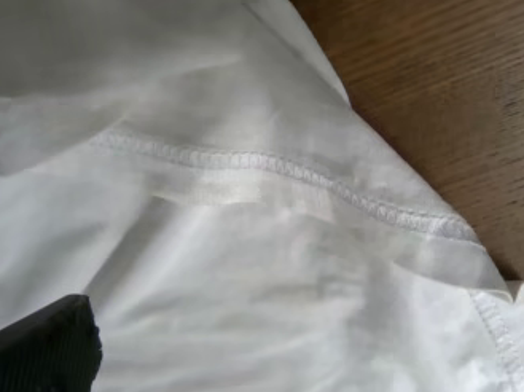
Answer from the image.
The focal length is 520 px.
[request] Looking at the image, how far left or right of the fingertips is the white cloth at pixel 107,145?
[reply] 74 millimeters left
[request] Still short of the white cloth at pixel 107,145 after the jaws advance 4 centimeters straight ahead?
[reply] yes
